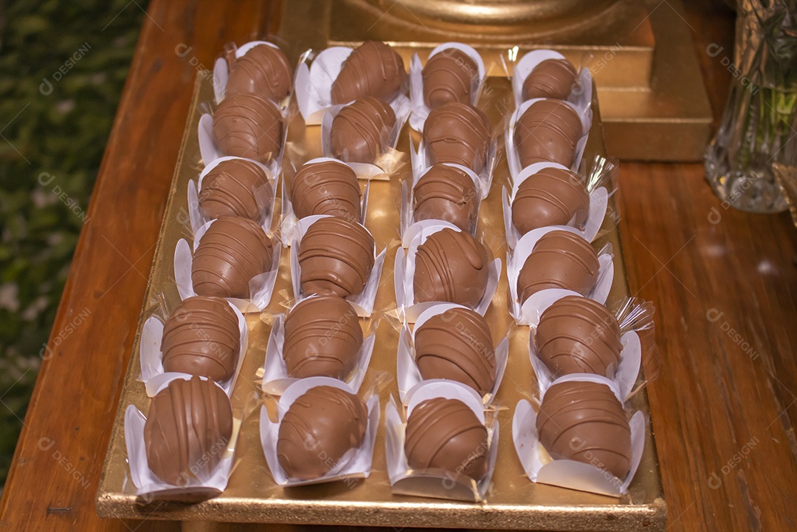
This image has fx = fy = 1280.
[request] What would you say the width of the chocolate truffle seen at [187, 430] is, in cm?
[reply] I'd put it at 3.6 centimetres.
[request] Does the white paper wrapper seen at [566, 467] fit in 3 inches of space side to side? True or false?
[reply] true
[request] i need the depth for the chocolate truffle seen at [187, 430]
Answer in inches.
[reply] The camera is 21.2 inches from the chocolate truffle seen at [187, 430].
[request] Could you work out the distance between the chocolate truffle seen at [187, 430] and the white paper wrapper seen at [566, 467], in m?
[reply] Approximately 0.160 metres.
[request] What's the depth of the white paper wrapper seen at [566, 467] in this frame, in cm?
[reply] The white paper wrapper seen at [566, 467] sits about 53.5 centimetres away.
